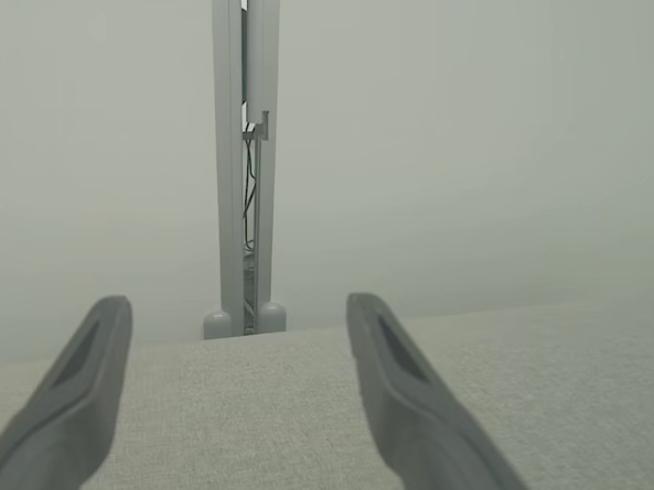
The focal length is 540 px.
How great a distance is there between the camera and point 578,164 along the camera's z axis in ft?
2.578

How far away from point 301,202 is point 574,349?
36.1 cm

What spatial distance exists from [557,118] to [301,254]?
375 mm

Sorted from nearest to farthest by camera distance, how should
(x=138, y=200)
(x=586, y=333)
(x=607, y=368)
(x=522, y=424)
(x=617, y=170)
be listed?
(x=522, y=424), (x=607, y=368), (x=586, y=333), (x=138, y=200), (x=617, y=170)

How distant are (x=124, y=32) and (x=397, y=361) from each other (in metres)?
0.561

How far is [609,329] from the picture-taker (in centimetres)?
48.9

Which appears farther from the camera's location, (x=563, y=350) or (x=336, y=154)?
(x=336, y=154)

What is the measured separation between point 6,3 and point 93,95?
121 millimetres

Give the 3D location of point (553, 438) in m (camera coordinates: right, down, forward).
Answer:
(0.131, 0.114, 0.341)

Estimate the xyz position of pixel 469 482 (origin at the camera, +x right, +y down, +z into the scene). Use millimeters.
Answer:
(17, 29, 69)

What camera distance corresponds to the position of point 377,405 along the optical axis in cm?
8.8

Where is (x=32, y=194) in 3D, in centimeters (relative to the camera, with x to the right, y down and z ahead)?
(-33.6, -5.8, 58.1)

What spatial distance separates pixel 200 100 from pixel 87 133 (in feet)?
0.431

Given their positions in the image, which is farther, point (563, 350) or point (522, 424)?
point (563, 350)

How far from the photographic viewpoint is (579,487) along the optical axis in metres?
0.306

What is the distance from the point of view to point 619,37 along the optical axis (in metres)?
0.724

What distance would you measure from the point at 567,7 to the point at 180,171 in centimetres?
50.4

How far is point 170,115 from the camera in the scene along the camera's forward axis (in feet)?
1.949

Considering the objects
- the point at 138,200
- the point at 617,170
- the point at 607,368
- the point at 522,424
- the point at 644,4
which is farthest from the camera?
the point at 617,170

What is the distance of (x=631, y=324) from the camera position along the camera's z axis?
500mm

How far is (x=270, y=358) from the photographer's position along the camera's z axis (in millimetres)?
413

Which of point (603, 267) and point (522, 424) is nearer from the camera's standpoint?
point (522, 424)

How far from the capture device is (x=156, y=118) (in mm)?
590
